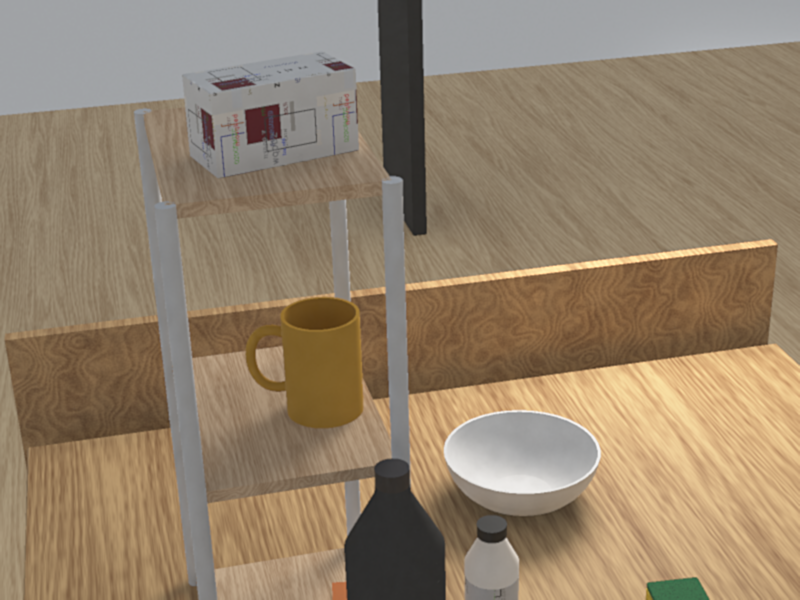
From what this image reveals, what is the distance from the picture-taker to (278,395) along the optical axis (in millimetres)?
1321

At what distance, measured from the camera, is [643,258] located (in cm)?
193.6

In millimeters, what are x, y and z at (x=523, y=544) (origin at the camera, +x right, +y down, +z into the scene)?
(142, 281, 1558)

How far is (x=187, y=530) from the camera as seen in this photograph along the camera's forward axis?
1473 mm

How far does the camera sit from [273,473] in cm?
119.5

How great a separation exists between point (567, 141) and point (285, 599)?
3.844 meters

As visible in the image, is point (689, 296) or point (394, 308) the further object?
point (689, 296)

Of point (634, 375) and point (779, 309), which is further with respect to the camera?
point (779, 309)

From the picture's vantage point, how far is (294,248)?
4263 millimetres

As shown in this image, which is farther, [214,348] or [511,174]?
[511,174]

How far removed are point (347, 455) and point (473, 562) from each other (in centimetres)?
21.4

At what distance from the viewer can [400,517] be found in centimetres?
113.7

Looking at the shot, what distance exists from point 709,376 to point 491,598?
0.679 meters

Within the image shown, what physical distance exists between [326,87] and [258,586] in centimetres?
61.5

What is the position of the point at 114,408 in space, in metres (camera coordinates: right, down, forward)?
(-0.387, 0.147, 1.834)

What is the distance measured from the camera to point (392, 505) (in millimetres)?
1136

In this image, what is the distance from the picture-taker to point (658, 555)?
1.532 meters
